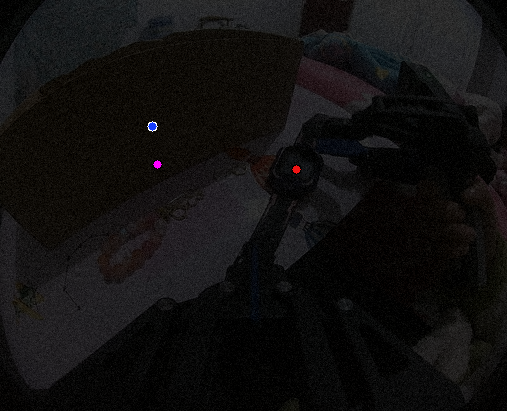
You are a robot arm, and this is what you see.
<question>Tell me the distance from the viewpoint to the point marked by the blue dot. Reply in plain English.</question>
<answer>0.115 m, roughly.</answer>
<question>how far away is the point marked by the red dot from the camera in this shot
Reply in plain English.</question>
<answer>Somewhere near 0.160 m.</answer>
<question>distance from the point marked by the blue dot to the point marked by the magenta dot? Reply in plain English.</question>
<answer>That's roughly 0.035 m.</answer>
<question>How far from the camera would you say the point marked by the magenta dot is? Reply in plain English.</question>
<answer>Approximately 0.142 m.</answer>
